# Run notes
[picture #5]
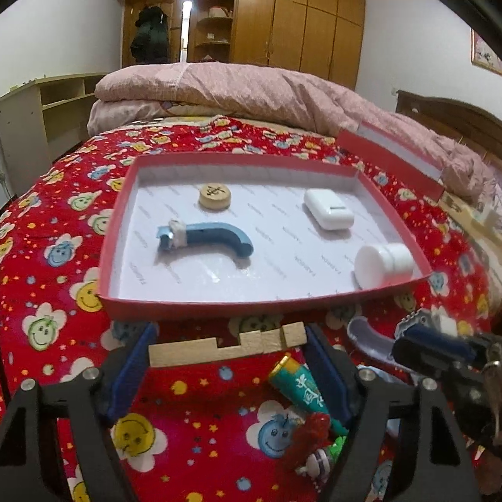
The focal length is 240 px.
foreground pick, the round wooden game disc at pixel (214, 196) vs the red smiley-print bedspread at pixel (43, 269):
The red smiley-print bedspread
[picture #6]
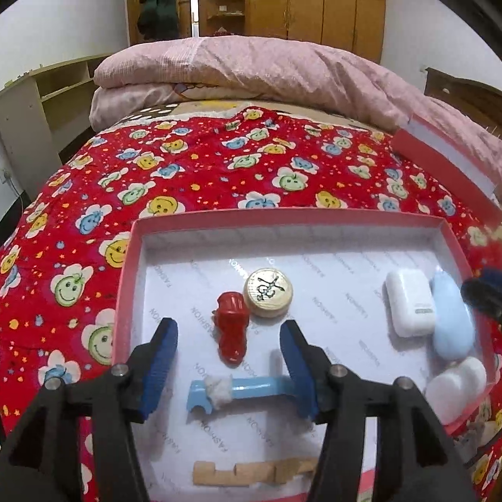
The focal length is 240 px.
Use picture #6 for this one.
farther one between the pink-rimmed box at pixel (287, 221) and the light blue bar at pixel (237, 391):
The pink-rimmed box
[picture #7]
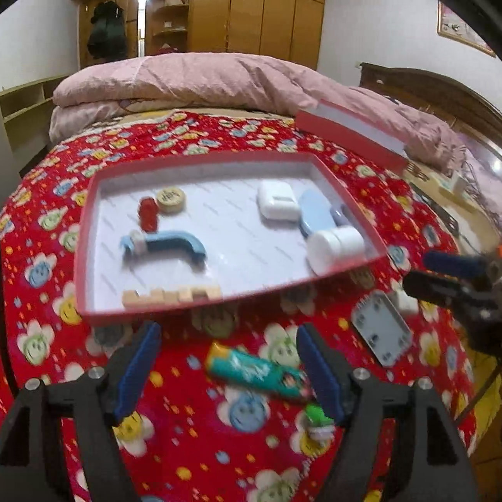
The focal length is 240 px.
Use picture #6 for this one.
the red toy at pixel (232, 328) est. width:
17 millimeters
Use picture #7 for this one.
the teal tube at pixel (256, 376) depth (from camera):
149 millimeters
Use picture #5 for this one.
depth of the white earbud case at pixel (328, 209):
209 millimeters
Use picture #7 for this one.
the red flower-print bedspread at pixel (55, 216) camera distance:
222 millimeters
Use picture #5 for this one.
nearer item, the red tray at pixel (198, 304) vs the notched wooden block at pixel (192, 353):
The notched wooden block
